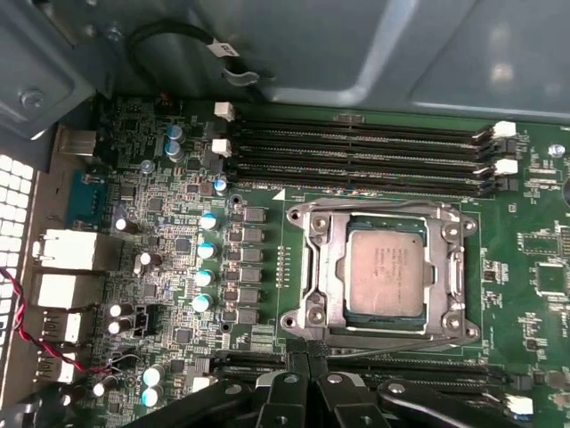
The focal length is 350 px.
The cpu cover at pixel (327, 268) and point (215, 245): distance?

About 6.0cm apart.

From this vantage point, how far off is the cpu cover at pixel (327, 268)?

Its depth is about 17.9cm.

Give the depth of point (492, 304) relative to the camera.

About 18.4cm from the camera.

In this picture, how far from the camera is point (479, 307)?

Approximately 18.4cm.

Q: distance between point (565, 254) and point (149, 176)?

It comes to 23.0cm.

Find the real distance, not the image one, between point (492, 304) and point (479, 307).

My estimate is 0.7cm.

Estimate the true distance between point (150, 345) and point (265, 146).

Straight line: 12.0cm.

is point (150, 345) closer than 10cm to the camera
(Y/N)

N

